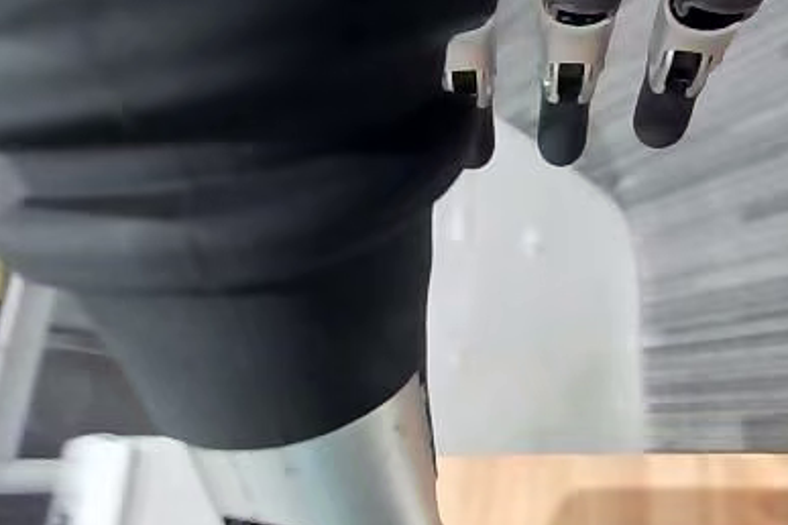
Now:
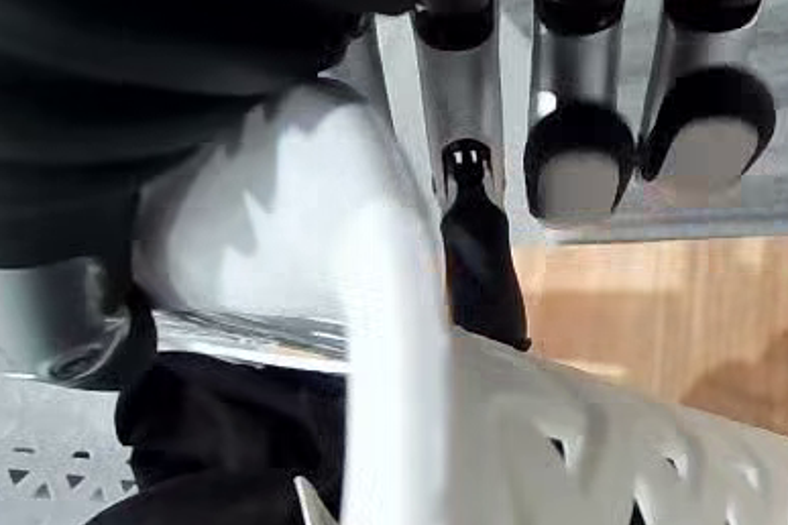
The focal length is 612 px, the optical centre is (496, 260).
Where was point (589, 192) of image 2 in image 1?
moved
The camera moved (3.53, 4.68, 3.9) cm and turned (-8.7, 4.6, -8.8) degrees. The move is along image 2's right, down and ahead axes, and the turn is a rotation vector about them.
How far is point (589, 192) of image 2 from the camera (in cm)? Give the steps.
Match in image 1: it moved, so can't triangulate
Depth by eye ≈ 11.5 cm
